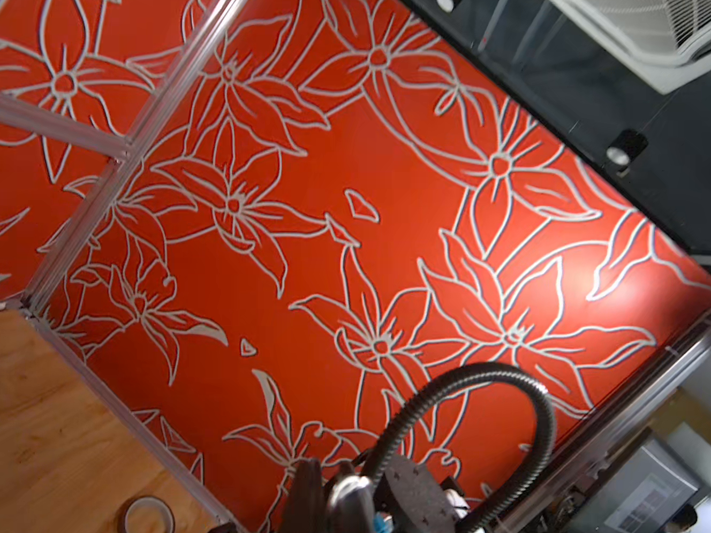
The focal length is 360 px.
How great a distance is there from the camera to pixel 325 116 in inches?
27.79

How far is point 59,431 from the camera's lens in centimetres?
58.5

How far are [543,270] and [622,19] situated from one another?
1787 millimetres

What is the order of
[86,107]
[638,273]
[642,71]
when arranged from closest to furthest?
1. [86,107]
2. [638,273]
3. [642,71]

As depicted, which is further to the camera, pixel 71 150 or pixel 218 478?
pixel 218 478

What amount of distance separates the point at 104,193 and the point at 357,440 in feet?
2.369

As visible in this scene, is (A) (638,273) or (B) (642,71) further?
(B) (642,71)

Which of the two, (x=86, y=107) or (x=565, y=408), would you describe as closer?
(x=86, y=107)

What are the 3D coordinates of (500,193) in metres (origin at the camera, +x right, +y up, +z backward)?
(0.261, 0.122, -0.681)

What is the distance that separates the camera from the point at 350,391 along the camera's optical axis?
0.731 metres

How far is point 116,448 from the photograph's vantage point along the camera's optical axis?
25.23 inches

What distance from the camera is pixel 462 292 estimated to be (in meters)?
0.697

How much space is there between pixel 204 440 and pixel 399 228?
0.606 metres

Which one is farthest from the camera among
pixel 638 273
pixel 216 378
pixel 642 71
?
pixel 642 71

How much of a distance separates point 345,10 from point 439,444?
31.62 inches

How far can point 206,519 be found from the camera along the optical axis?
0.668 metres

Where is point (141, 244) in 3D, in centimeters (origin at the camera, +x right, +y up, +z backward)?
(-47.0, 4.5, -75.8)

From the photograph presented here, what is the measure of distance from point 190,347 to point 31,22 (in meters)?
0.564

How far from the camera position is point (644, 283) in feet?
2.192

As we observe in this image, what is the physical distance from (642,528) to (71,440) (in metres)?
1.016

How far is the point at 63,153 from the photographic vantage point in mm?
621

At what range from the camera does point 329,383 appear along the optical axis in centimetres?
73.5

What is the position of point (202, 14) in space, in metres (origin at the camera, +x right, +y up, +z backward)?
(-0.296, 0.452, -0.683)
